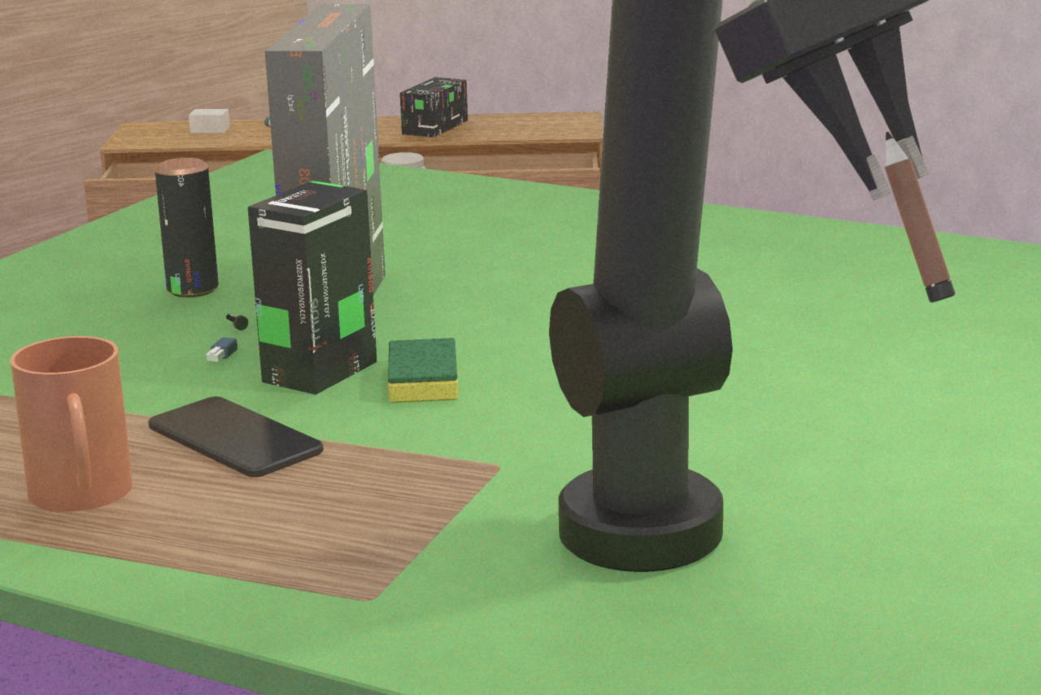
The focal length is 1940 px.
As the crow flies, pixel (312,295) to the sponge at (422,370) is 0.1 m.
The range from the camera to the sponge at (422,370) is 1.7 m.
distance from the mug at (71,423) to the phone at (236,436) is roughly 0.2 m
From the lens, the phone at (236,436) is about 1.6 m away.
From pixel (391,268) to the plug at (222,349) it is 0.3 m.
From the lens, the plug at (222,349) is about 1.8 m away.
